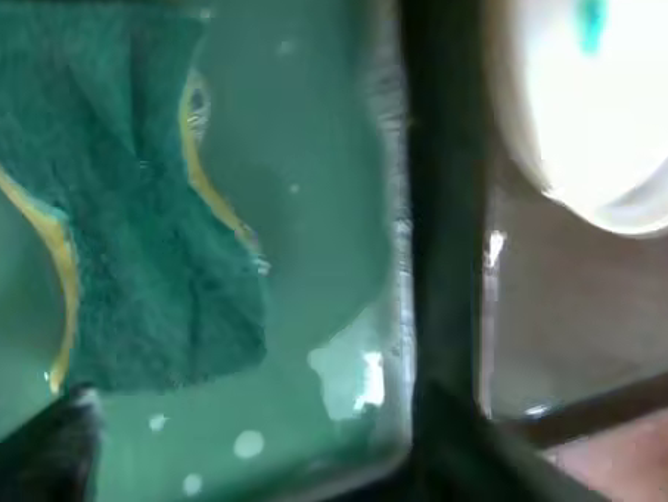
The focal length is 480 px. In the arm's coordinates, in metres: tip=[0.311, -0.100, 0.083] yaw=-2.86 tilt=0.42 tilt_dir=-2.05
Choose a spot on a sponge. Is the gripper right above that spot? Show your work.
Sponge: at (118, 223)
Spot straight below the gripper: (201, 310)
Error right in the picture ≈ -0.025 m
Error up in the picture ≈ 0.029 m
Picture right, in the arm's axes = (cos(yaw), sin(yaw)) = (cos(-2.86), sin(-2.86)) = (-0.961, -0.278)
Picture up, in the arm's axes = (-sin(yaw), cos(yaw)) = (0.278, -0.961)
Move = error right × picture right + error up × picture up = -0.025 × (-0.961, -0.278) + 0.029 × (0.278, -0.961) = (0.032, -0.021) m
Target = tip + move = (0.311, -0.100) + (0.032, -0.021) = (0.343, -0.121) m
Distance to move = √(0.032² + (-0.021)²) = 0.038 m
Lined up (within 0.02 m)? 0.038 ≥ 0.02, so no
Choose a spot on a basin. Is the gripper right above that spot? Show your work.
Basin: at (353, 236)
Spot straight below the gripper: (201, 310)
Error right in the picture ≈ 0.067 m
Error up in the picture ≈ 0.018 m
Picture right, in the arm's axes = (cos(yaw), sin(yaw)) = (cos(-2.86), sin(-2.86)) = (-0.961, -0.278)
Picture up, in the arm's axes = (-sin(yaw), cos(yaw)) = (0.278, -0.961)
Move = error right × picture right + error up × picture up = 0.067 × (-0.961, -0.278) + 0.018 × (0.278, -0.961) = (-0.059, -0.036) m
Target = tip + move = (0.311, -0.100) + (-0.059, -0.036) = (0.252, -0.136) m
Distance to move = √((-0.059)² + (-0.036)²) = 0.069 m
Lined up (within 0.02 m)? 0.069 ≥ 0.02, so no
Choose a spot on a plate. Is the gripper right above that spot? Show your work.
Plate: at (611, 90)
Spot straight below the gripper: (201, 310)
Error right in the picture ≈ 0.202 m
Error up in the picture ≈ 0.084 m
Picture right, in the arm's axes = (cos(yaw), sin(yaw)) = (cos(-2.86), sin(-2.86)) = (-0.961, -0.278)
Picture up, in the arm's axes = (-sin(yaw), cos(yaw)) = (0.278, -0.961)
Move = error right × picture right + error up × picture up = 0.202 × (-0.961, -0.278) + 0.084 × (0.278, -0.961) = (-0.171, -0.137) m
Target = tip + move = (0.311, -0.100) + (-0.171, -0.137) = (0.140, -0.237) m
Distance to move = √((-0.171)² + (-0.137)²) = 0.219 m
Lined up (within 0.02 m)? 0.219 ≥ 0.02, so no
